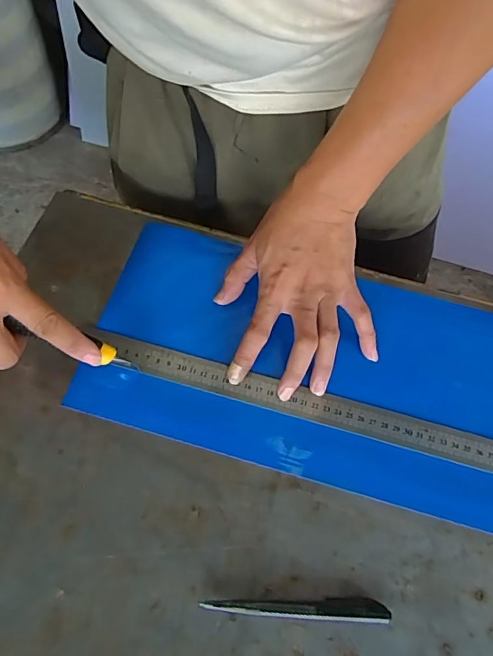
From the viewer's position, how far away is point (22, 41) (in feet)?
4.251

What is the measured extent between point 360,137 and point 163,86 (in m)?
0.190

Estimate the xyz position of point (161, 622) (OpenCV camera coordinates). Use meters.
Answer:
(-0.059, 0.203, 0.309)

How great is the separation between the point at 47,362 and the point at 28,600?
179 millimetres

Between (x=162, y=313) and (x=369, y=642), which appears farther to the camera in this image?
(x=162, y=313)

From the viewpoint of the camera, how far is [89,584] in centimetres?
31.8

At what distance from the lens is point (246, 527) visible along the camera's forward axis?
0.340m

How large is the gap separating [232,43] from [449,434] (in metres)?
0.342

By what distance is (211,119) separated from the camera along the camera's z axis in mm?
415

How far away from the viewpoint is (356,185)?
35.4cm

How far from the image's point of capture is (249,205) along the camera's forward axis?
19.58 inches

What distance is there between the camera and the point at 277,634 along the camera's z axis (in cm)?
31.2

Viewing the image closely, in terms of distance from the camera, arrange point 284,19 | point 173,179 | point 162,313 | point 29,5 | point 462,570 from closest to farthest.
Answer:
point 284,19
point 462,570
point 162,313
point 173,179
point 29,5

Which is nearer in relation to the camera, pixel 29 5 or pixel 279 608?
pixel 279 608

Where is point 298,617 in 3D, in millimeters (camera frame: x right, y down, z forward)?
(36, 202, 312)

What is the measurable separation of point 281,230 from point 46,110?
55.33 inches

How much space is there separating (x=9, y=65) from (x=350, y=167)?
136.9 centimetres

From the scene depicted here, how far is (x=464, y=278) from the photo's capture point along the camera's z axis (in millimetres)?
1363

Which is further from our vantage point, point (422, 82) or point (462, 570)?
point (462, 570)

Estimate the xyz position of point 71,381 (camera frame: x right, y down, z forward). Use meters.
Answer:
(-0.150, 0.046, 0.382)

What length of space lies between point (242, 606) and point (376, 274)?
0.314 meters

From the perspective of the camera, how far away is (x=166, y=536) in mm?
335

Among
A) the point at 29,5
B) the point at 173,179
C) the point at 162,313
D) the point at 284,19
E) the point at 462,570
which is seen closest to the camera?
the point at 284,19
